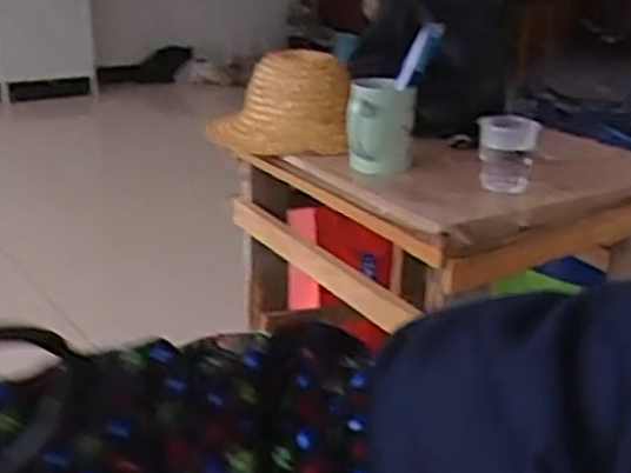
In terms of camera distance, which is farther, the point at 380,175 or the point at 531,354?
the point at 380,175

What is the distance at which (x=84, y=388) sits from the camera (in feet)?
0.939

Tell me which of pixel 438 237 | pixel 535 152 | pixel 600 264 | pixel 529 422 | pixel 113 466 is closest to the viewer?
pixel 529 422

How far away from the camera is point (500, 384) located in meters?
0.221

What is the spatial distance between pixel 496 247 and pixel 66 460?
0.671 meters

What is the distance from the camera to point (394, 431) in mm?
252

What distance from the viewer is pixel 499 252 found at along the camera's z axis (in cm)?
88.2

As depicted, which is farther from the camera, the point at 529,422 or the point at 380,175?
the point at 380,175

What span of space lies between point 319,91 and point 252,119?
0.113m

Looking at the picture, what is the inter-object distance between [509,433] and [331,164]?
2.670 feet

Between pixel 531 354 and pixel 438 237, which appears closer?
pixel 531 354

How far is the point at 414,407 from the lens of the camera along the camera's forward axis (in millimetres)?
248

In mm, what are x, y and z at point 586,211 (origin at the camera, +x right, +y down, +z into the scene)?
(323, -30, 930)

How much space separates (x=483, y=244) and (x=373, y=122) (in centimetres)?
22.1

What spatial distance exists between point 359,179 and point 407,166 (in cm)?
6.6

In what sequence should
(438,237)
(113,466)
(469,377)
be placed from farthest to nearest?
(438,237), (113,466), (469,377)

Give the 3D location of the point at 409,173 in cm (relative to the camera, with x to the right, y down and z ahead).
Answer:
(11.4, -7.7, 96.0)

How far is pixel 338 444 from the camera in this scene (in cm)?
25.5

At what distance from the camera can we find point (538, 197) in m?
0.920

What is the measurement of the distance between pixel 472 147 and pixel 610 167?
0.601 ft

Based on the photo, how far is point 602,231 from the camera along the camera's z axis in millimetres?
947

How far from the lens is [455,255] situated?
33.55 inches

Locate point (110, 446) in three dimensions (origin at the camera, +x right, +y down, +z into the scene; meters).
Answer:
(-0.070, 0.071, 0.271)
